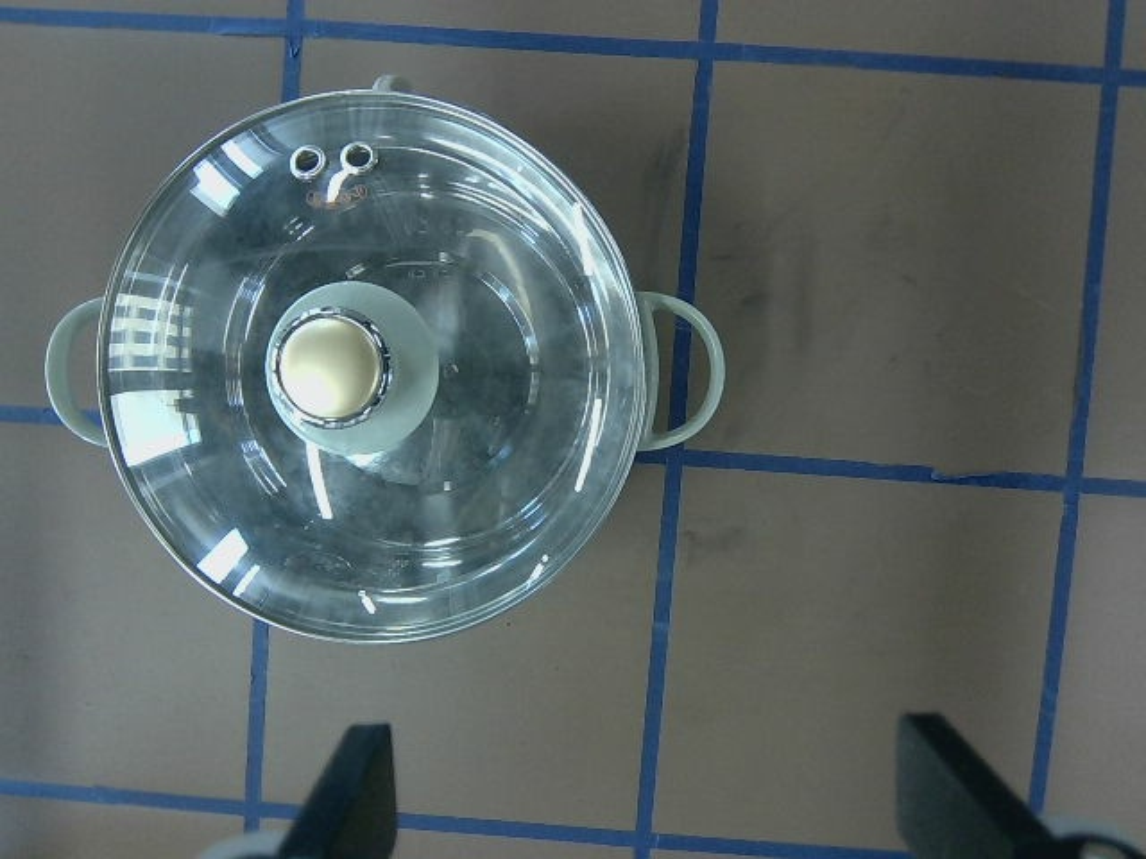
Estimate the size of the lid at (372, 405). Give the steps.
Physical span ~ 24.0 cm
Opposite edges: (372, 92), (372, 639)
Apparent span = 639 - 92 = 547 px
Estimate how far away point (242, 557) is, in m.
0.388
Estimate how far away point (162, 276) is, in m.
0.376
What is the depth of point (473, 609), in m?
0.368
